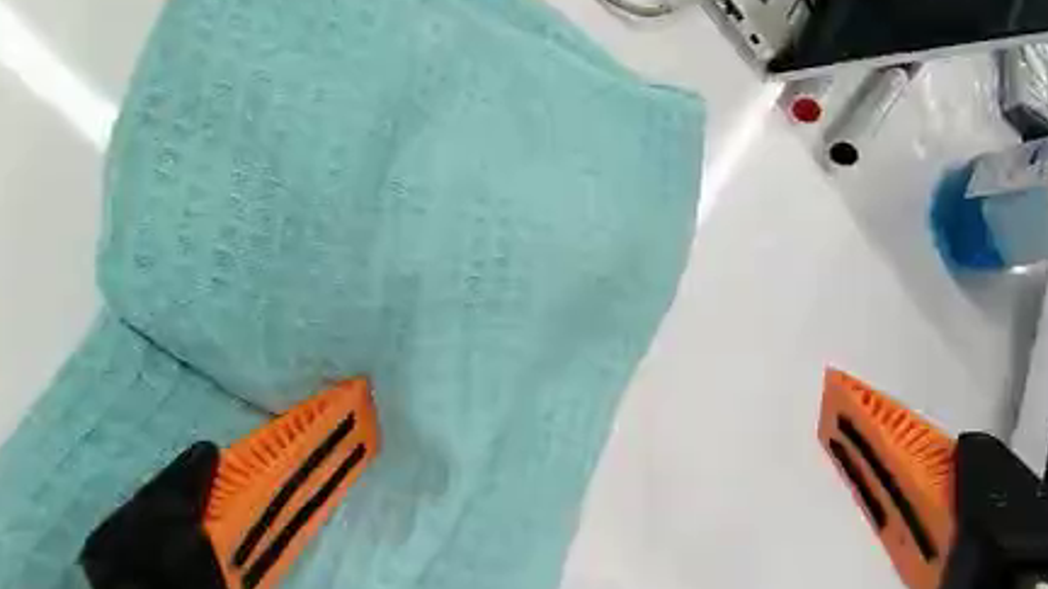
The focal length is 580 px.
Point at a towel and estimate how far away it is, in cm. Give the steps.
Pixel: (416, 166)
Edges: (98, 252), (596, 459)
Apparent size = √((596 − 98)² + (459 − 252)²) = 539 px
True size ≈ 15.6 cm
Distance from the camera = focal length × true size ÷ apparent size = 580 × 15.6 ÷ 539 = 16.8 cm
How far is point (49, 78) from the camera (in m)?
0.15
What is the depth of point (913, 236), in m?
0.37
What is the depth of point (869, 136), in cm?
33.5
